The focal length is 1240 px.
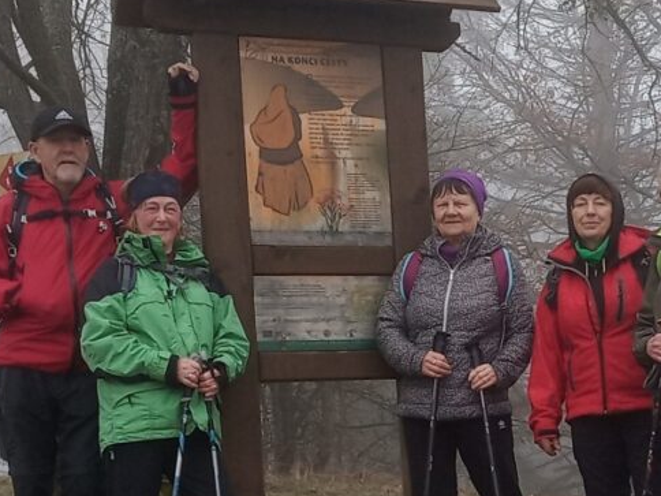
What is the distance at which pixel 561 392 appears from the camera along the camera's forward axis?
4918 millimetres

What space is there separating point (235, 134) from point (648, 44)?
12314mm

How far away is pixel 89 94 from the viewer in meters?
11.2

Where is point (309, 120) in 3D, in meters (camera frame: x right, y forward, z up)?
(-0.09, 5.49, 0.56)

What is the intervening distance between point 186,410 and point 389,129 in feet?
5.39

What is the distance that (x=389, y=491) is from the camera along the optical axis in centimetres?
1153

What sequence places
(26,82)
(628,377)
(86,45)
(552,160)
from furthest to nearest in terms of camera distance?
1. (552,160)
2. (86,45)
3. (26,82)
4. (628,377)

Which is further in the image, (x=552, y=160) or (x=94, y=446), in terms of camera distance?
(x=552, y=160)

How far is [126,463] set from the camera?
473 cm

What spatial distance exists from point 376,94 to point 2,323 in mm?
1881

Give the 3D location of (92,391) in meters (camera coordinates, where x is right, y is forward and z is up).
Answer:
(-0.96, 5.10, -0.58)

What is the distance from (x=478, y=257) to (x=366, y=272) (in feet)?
1.82

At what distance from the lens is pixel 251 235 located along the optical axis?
210 inches

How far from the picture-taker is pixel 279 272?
5.33m

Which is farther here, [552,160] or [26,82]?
[552,160]

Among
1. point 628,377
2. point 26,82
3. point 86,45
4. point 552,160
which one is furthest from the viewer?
point 552,160

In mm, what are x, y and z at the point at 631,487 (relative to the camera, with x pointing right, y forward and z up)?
(1233, 4970, -982)

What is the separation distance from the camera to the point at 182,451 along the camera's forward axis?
472 cm

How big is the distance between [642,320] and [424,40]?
1778 mm

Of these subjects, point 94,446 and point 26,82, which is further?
point 26,82

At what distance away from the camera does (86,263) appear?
5.16 meters

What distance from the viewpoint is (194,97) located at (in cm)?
536

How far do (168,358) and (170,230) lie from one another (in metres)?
0.57
